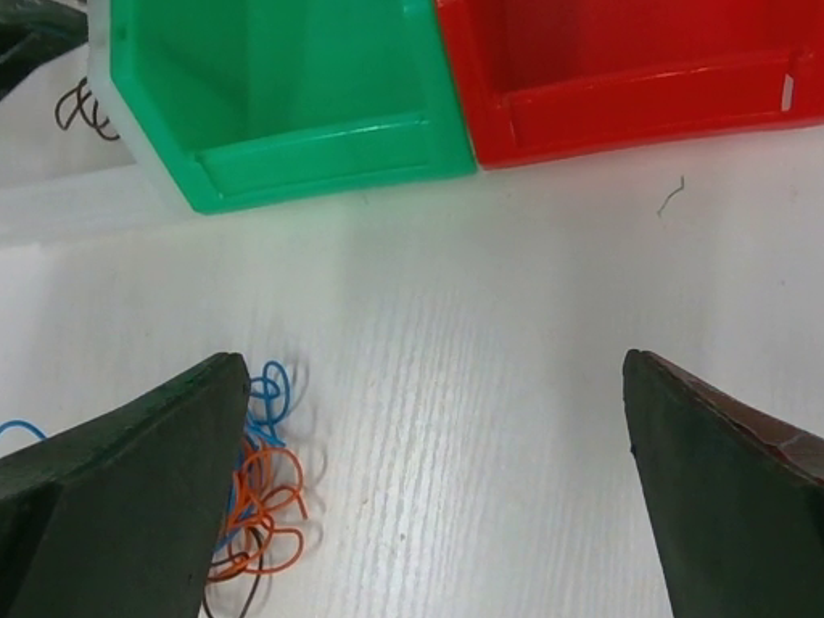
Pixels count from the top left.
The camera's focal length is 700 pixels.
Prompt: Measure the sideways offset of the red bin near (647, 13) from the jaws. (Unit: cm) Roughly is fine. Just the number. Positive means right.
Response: 8

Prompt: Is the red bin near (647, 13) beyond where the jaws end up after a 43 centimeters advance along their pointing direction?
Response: No

